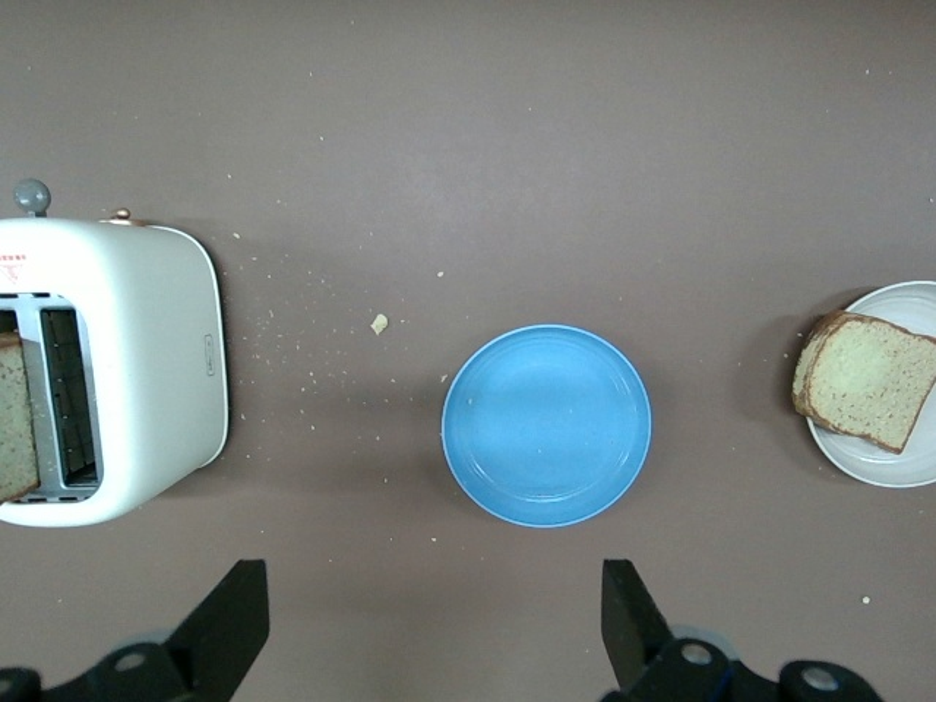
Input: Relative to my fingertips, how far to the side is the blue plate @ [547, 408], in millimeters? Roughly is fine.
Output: 82mm right
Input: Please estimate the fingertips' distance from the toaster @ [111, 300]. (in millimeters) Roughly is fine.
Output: 341mm
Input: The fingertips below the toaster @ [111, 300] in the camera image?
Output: yes
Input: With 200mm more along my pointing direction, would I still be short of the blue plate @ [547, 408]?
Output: yes
